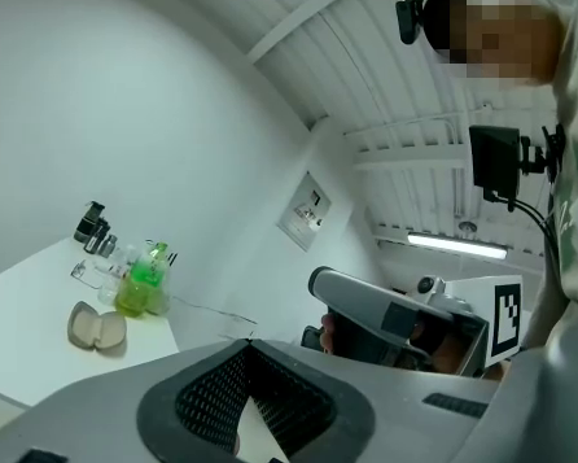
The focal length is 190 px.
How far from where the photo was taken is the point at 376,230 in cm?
340.6

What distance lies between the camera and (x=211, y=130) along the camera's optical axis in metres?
1.34

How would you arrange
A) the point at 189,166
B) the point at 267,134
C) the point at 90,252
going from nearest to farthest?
the point at 90,252
the point at 189,166
the point at 267,134

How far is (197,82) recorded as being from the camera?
3.972ft

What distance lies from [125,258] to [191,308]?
0.59 m

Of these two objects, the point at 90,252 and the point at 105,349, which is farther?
the point at 90,252

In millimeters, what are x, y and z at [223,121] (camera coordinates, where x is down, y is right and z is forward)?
(-888, -484, 1396)

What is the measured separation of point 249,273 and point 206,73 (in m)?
1.65

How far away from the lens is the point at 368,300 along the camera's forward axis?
119 millimetres

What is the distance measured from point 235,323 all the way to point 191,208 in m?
0.99

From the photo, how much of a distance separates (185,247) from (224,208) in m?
0.43

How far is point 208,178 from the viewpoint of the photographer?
53.76 inches

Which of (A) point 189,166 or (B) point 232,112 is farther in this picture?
(B) point 232,112

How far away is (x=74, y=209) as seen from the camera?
0.78 metres

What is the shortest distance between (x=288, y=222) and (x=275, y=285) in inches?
22.24

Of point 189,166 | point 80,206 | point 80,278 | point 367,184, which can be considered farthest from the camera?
point 367,184

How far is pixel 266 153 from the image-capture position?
1.68m

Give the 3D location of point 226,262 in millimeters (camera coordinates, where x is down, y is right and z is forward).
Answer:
(255, -510, 1529)

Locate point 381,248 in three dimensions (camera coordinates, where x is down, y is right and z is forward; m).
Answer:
(0.307, 1.809, 3.767)

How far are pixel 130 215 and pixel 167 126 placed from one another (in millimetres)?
686

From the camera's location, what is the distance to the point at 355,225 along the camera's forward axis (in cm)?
294.4

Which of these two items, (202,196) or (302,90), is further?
(302,90)

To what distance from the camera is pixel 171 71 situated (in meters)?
1.07
